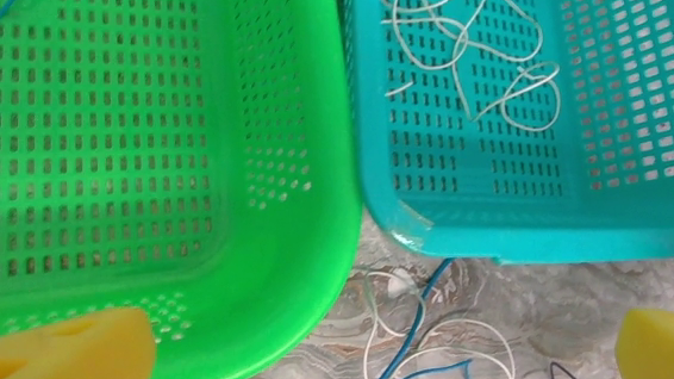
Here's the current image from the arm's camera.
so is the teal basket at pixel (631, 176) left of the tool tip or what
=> no
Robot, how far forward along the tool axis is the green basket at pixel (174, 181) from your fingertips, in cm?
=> 14.8cm
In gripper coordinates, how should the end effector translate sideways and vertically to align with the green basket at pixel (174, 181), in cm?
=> 11.1cm left, 4.6cm down
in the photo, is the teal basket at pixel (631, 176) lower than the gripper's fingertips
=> no
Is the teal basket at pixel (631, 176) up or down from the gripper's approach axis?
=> down
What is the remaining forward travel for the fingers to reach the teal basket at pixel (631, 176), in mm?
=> 236mm
